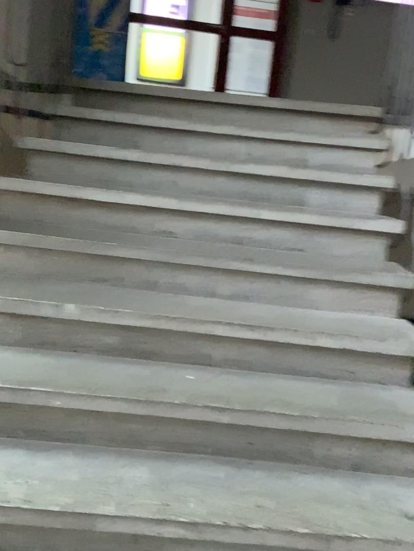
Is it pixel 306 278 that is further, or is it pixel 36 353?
pixel 306 278

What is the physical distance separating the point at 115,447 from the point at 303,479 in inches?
19.9

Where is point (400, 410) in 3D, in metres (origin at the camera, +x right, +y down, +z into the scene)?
(0.53, 0.37, 1.81)

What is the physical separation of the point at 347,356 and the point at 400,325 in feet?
0.68

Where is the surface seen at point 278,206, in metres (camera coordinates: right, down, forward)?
(0.29, -0.28, 2.69)

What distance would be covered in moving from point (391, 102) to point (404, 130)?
103cm

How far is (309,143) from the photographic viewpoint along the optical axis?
3132mm

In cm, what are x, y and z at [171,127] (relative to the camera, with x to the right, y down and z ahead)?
(-17, -70, 318)

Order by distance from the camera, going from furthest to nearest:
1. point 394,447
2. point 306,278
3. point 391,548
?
point 306,278
point 394,447
point 391,548

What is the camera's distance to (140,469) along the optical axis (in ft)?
5.49

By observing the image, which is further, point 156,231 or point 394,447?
point 156,231

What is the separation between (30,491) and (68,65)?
390cm

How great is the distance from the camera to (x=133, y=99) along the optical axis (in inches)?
131

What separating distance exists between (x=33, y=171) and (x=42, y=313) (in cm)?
100

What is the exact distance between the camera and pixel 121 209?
264 cm

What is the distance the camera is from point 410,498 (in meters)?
1.67

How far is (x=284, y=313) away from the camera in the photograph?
6.90 ft

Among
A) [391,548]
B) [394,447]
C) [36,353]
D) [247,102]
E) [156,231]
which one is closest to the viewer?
[391,548]

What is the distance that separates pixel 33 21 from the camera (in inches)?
176

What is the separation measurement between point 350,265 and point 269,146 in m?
0.95

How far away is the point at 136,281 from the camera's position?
227cm

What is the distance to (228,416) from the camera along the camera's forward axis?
5.80 feet
